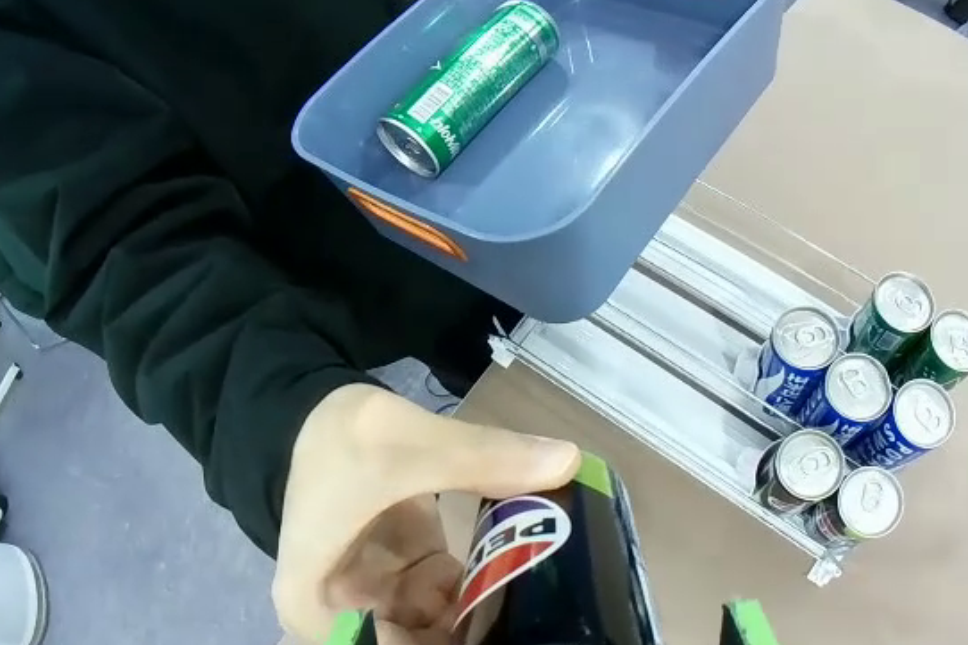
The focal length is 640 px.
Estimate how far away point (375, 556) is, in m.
0.240
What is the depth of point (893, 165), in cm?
61.9
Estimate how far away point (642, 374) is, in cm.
59.8
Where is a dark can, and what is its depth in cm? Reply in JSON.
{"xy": [801, 470], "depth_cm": 43.8}
